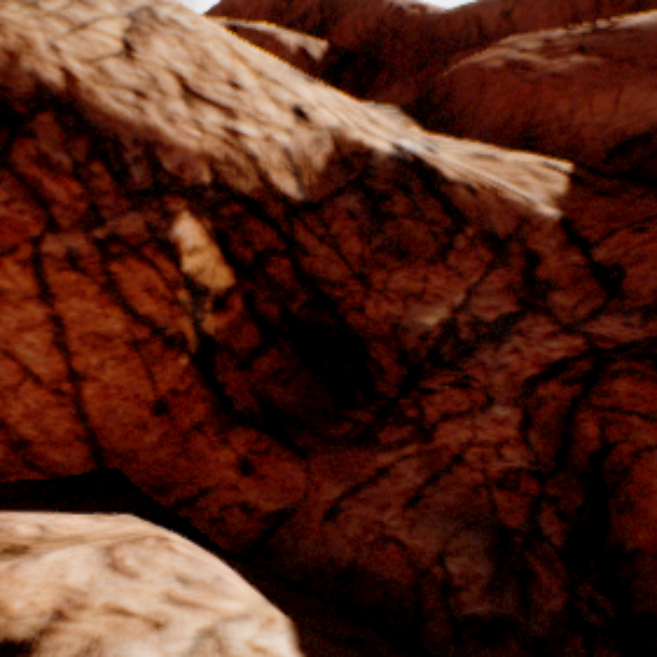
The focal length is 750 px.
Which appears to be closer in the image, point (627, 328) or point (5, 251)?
point (5, 251)

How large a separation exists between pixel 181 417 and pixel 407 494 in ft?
8.87

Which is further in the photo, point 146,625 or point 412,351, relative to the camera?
point 412,351

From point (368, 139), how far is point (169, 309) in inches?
141

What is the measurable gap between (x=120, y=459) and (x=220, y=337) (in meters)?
1.79

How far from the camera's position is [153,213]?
8.40 meters

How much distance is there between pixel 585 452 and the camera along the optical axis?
336 inches

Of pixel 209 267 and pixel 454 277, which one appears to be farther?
pixel 454 277

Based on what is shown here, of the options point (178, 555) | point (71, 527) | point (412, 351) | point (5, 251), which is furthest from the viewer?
point (412, 351)

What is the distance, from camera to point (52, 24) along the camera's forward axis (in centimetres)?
957

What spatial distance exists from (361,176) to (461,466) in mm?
3881

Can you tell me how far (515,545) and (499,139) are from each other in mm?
9016

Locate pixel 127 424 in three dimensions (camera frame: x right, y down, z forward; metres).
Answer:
(-2.26, 1.10, 8.23)

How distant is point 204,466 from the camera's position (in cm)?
836

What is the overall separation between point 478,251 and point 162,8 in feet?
18.0

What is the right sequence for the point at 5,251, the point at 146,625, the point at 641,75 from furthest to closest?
the point at 641,75
the point at 5,251
the point at 146,625

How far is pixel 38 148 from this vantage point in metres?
8.48

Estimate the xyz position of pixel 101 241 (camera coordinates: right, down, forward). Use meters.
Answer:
(-2.44, -0.87, 8.22)

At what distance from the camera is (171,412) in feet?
27.4

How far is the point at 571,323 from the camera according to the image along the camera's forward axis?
926 centimetres

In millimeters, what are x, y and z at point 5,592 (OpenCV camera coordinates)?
(-2425, 1986, 5297)

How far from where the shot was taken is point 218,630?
203 inches

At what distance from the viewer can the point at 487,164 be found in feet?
36.6
